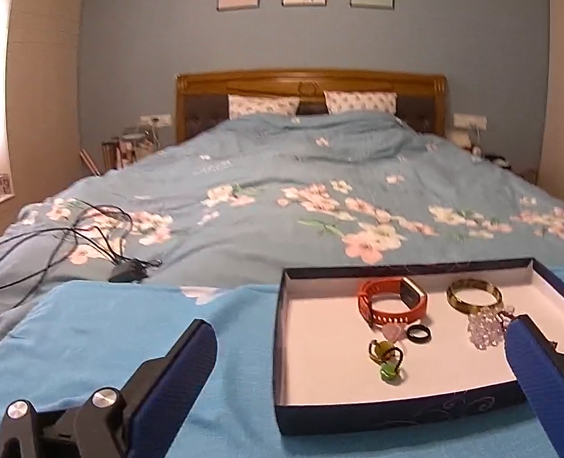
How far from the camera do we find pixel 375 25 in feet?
6.738

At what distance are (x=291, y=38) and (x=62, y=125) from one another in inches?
71.64

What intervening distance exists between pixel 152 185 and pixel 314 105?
134.1cm

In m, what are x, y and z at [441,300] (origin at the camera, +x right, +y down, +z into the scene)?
(0.164, 0.077, 0.347)

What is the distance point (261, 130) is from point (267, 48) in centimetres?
70.4

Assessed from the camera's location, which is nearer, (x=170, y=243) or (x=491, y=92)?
(x=170, y=243)

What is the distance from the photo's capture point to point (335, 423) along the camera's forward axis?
0.207 m

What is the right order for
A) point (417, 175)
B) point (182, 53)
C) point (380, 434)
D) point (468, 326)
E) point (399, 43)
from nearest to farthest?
point (380, 434) → point (468, 326) → point (417, 175) → point (399, 43) → point (182, 53)

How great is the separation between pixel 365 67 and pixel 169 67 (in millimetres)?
1369

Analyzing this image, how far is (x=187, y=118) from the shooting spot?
231.7 cm

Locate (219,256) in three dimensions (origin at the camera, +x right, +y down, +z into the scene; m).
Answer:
(-0.104, 0.045, 0.591)

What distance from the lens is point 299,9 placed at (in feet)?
6.806

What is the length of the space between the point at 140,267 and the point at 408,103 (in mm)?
1983

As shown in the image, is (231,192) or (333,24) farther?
(333,24)

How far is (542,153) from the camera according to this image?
2.162 metres

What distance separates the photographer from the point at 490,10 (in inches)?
73.87

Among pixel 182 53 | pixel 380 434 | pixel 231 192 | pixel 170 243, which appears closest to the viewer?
pixel 380 434

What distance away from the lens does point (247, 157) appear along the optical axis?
4.310 feet

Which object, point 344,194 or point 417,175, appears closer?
point 344,194

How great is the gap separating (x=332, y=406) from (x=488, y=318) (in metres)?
0.191

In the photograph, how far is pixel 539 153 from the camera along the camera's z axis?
219.3 centimetres

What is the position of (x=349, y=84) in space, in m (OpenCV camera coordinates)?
(0.402, -0.921, 2.134)

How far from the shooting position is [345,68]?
217.6cm
